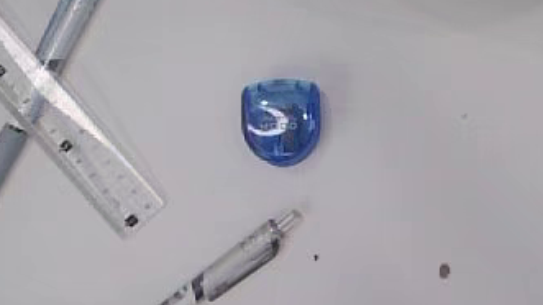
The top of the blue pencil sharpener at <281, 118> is 1.9 cm above the table.
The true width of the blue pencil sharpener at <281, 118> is 3.7 cm.
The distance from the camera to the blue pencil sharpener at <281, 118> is 37.2 cm.
